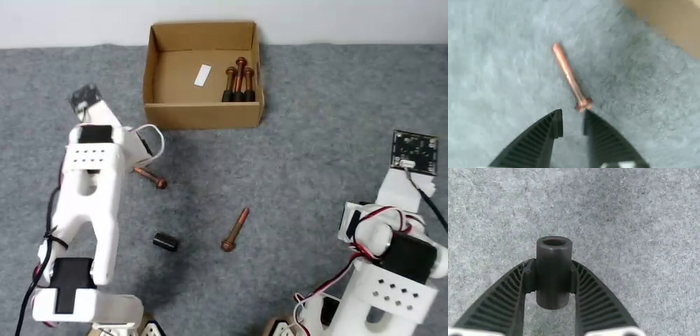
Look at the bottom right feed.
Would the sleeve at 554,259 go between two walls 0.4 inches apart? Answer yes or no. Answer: no
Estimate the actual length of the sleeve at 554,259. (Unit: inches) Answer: Probably 1.7 inches.
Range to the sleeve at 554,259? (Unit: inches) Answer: The sleeve at 554,259 sits about 4.7 inches away.
